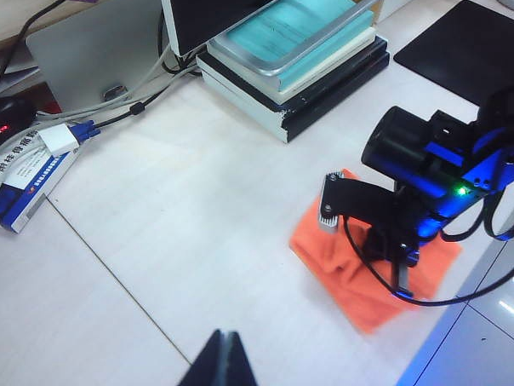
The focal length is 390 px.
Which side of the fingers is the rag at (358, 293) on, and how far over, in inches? 4.9 inches to the right
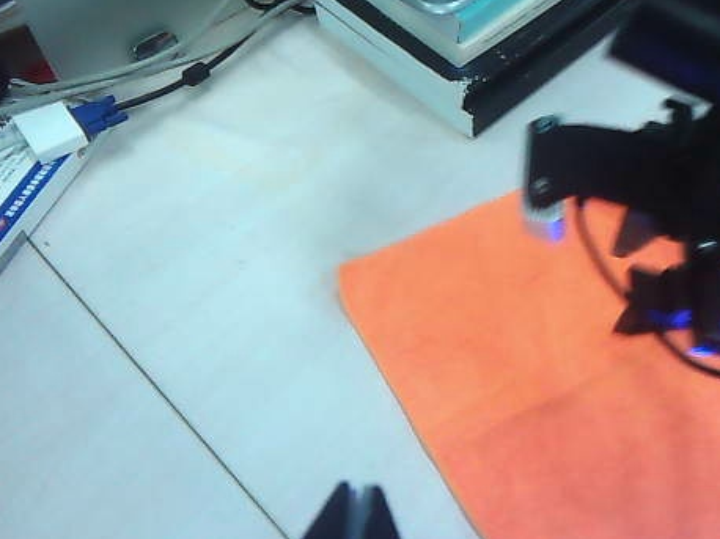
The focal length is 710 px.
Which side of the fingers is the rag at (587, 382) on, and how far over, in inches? 4.6 inches to the right
